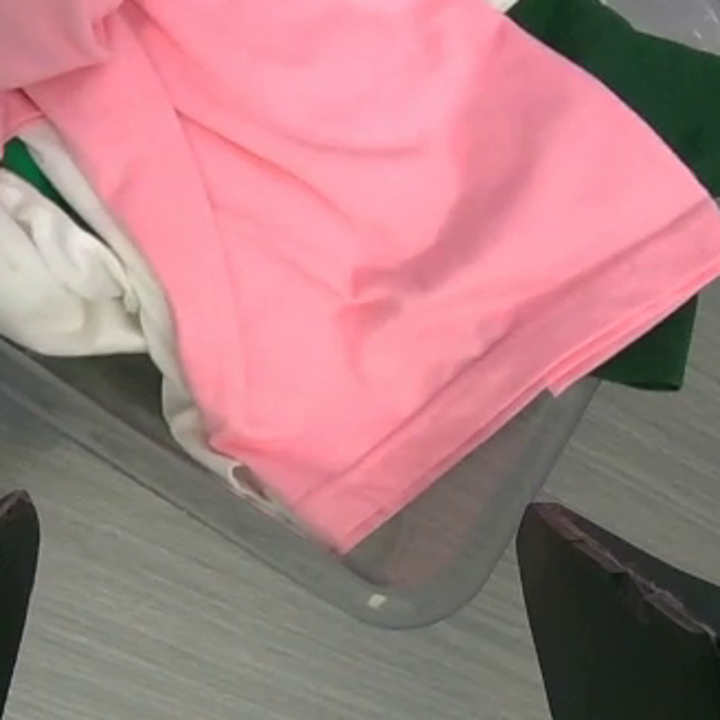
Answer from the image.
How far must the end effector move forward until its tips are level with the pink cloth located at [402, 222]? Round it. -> 20 centimeters
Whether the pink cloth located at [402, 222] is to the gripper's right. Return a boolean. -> true
